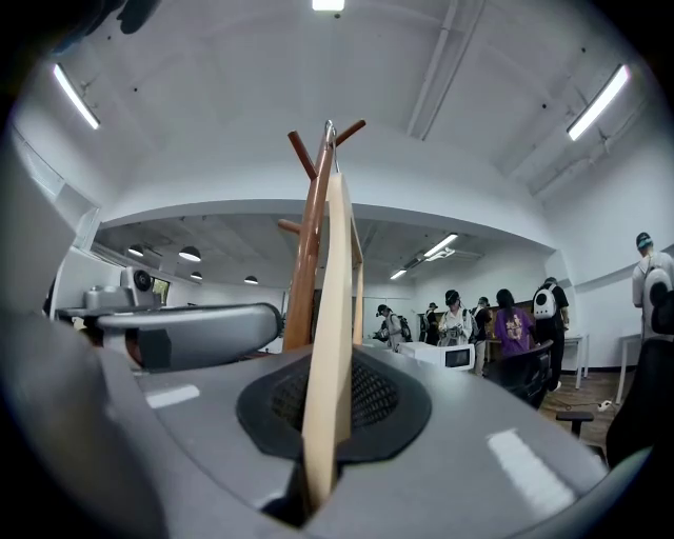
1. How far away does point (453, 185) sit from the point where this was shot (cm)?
136 cm or so.
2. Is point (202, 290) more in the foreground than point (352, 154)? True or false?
false
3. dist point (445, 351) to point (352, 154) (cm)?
Close to 210 cm.
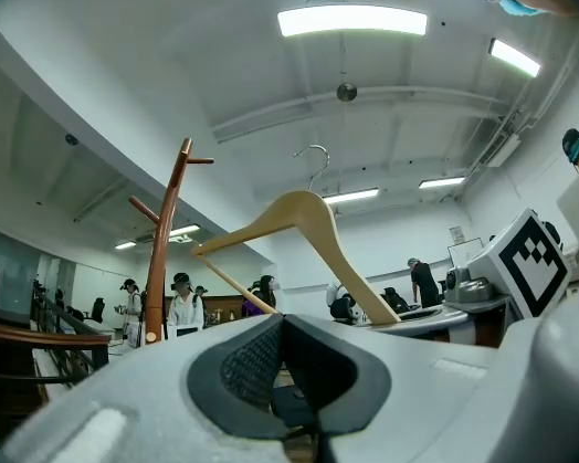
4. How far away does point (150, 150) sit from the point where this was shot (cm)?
102 cm or so.
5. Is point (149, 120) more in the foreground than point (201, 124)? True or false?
true
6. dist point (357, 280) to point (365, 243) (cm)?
Close to 399 cm.
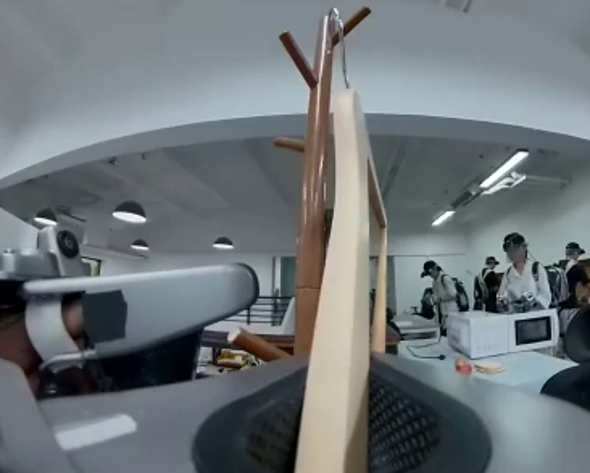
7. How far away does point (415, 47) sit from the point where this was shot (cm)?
124 cm or so.
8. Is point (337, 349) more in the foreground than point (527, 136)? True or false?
true
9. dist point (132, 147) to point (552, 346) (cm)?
Close to 312 cm.
